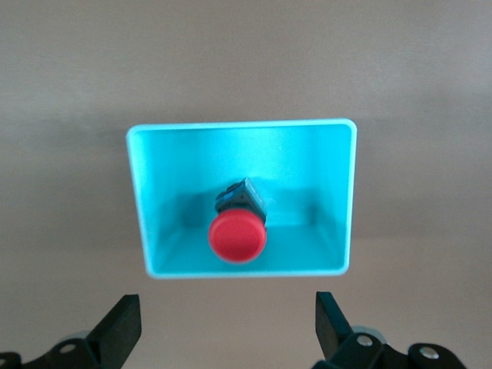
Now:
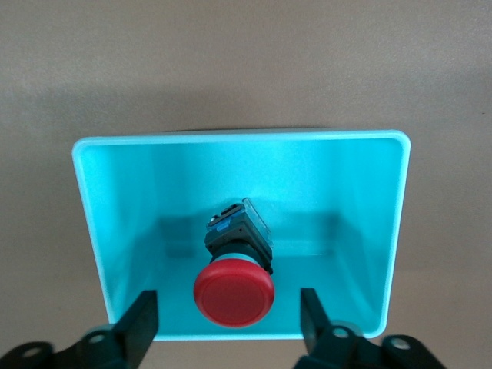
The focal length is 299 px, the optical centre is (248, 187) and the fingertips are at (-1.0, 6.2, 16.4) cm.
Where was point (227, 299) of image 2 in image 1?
[232, 239]
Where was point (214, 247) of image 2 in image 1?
[222, 209]
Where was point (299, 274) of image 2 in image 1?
[288, 238]
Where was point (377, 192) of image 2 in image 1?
[338, 166]
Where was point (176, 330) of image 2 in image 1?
[192, 269]
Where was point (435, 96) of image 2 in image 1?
[388, 98]
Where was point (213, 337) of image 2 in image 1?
[219, 274]
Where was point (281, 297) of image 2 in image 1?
[273, 251]
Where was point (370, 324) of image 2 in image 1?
[337, 263]
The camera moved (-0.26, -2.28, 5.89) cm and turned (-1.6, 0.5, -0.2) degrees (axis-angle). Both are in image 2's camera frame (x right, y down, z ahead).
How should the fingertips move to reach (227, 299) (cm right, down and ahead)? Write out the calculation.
Match in image 1: (232, 239)
Lens distortion: small
Corrected for the turn = (232, 239) rotated by (1.6, -0.5, 0.2) degrees = (229, 230)
Shift in y = 230 - 299 = -69 px
Pixels from centre = 230 - 187 = 43 px
Depth = (focal length * move down - pixels from centre * move ahead) / shift = (299 * (-2.28) - 43 * 5.89) / (-69) = (-681.72 - 253.27) / (-69) = -934.99 / (-69) = 13.6 cm
Right of the camera = (x - centre x) * depth / focal length = (227 - 248) * 13.6 / 299 = -1.0 cm
Down from the camera = (y - centre y) * depth / focal length = (299 - 187) * 13.6 / 299 = 5.1 cm
From the fingertips = (right, down, depth) - fingertips = (-1.0, 5.1, 13.6) - (-1.0, 6.2, 16.4) = (0.0, -1.1, -2.8) cm
Between the fingers? maybe
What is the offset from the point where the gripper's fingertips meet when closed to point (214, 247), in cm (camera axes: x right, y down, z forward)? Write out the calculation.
Match in image 1: (222, 209)
Lens distortion: small
Corrected for the turn = (222, 209) rotated by (1.6, -0.5, 0.2) degrees = (219, 201)
Shift in y = 201 - 247 = -46 px
Pixels from centre = 201 - 187 = 14 px
Depth = (focal length * move down - pixels from centre * move ahead) / shift = (299 * (-2.28) - 14 * 5.89) / (-46) = (-681.72 - 82.46) / (-46) = -764.18 / (-46) = 16.6 cm
Right of the camera = (x - centre x) * depth / focal length = (214 - 248) * 16.6 / 299 = -1.9 cm
Down from the camera = (y - centre y) * depth / focal length = (247 - 187) * 16.6 / 299 = 3.3 cm
From the fingertips = (right, down, depth) - fingertips = (-1.9, 3.3, 16.6) - (-1.0, 6.2, 16.4) = (-0.9, -2.9, 0.2) cm
Between the fingers? no
